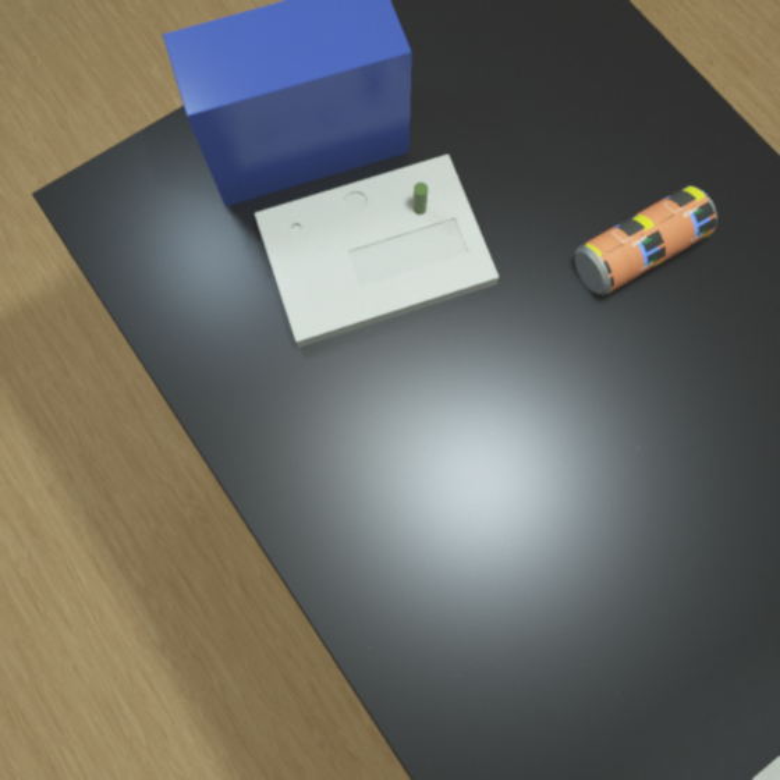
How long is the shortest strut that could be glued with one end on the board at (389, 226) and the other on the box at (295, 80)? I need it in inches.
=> 1 inch
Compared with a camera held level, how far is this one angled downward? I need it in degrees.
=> 74 deg
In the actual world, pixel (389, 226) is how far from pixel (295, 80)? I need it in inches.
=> 7 inches
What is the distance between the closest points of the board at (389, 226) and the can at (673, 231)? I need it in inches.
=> 3 inches
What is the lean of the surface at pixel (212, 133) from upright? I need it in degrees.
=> 0 deg
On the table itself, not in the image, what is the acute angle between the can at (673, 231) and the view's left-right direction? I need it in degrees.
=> 31 deg
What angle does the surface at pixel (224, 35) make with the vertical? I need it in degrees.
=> 90 deg
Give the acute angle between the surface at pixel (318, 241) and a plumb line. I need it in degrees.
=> 90 deg
